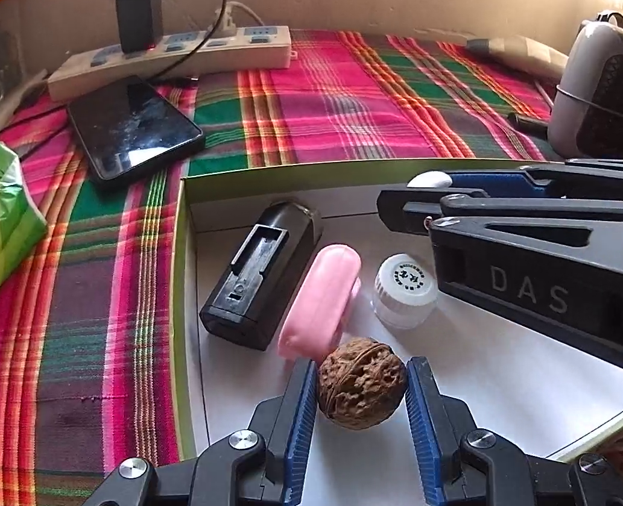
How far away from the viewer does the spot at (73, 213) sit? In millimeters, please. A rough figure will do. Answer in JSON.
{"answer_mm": 188}
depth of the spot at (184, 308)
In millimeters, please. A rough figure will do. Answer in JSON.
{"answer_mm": 129}
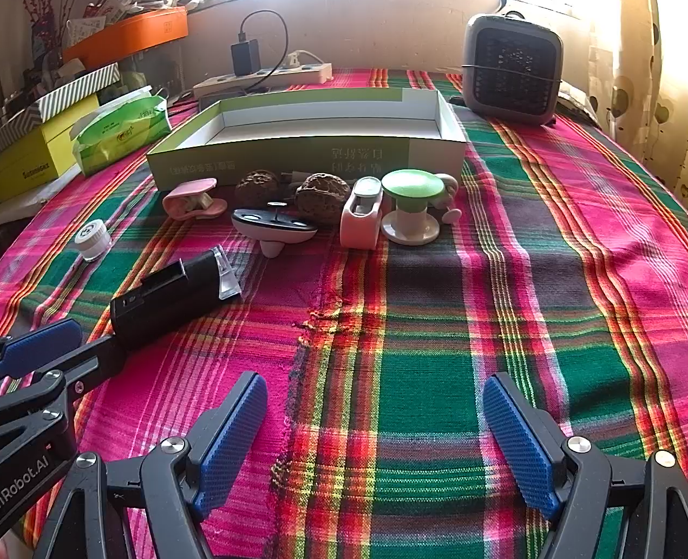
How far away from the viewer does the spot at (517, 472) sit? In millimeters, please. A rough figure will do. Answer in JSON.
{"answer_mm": 74}
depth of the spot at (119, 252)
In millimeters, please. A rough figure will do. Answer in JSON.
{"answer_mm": 196}
